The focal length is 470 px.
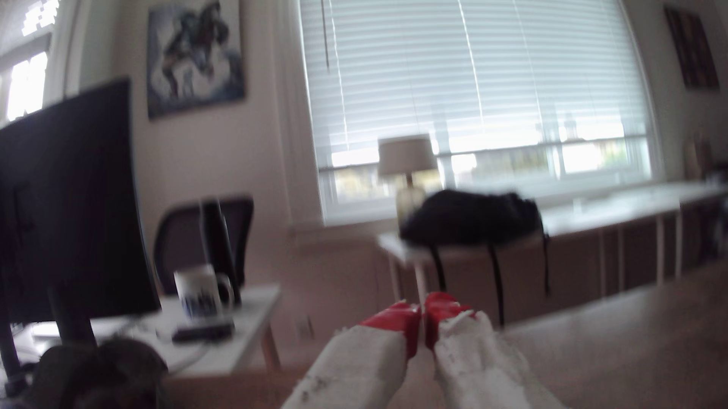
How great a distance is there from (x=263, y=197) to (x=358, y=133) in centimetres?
48.5

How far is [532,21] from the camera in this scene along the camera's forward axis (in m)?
1.998

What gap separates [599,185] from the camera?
6.857ft

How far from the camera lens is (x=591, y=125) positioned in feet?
6.754

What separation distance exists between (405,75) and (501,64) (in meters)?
0.453

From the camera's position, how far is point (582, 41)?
6.631 ft

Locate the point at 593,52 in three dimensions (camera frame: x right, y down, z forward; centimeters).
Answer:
(107.5, -82.9, 202.9)

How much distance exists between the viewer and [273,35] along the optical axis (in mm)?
1858

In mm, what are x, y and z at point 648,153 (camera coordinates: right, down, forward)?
(1413, -322, 2095)

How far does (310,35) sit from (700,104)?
2.250 m

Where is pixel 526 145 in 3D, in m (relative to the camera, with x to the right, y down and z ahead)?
(0.658, -0.313, 2.041)

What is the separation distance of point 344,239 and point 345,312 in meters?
0.322

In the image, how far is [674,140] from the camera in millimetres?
2097

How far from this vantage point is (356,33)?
193.9cm

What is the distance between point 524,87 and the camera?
2020 millimetres

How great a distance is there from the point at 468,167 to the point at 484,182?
0.104m

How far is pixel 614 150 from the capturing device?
82.05 inches

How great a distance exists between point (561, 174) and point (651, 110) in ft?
2.331
